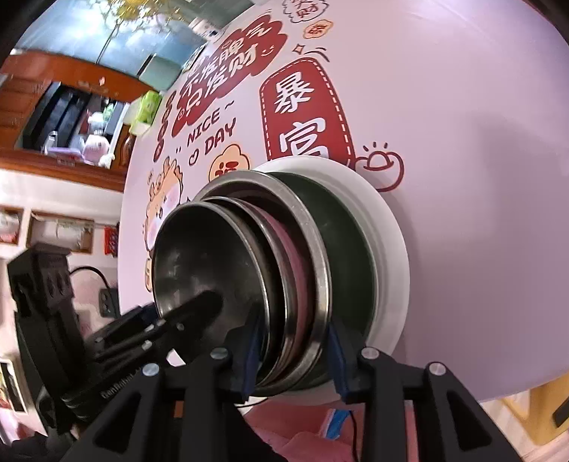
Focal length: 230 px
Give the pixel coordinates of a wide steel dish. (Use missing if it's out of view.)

(313, 246)

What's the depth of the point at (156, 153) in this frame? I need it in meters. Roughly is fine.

0.49 m

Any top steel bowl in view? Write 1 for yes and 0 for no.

1

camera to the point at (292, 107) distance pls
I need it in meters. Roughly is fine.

0.24 m

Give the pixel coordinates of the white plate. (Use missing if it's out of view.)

(388, 246)

